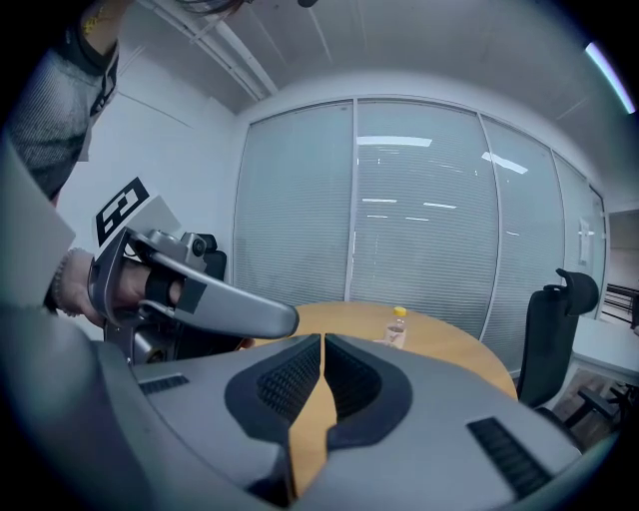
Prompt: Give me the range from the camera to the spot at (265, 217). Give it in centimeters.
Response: About 119.4 cm.

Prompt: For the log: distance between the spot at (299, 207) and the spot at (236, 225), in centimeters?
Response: About 65.9 cm.

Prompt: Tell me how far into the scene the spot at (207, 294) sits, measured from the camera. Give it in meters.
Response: About 0.077 m.

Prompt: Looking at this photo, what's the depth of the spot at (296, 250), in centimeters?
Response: About 113.4 cm.

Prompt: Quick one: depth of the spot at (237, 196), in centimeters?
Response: About 127.2 cm.

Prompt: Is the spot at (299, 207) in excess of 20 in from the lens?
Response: Yes.

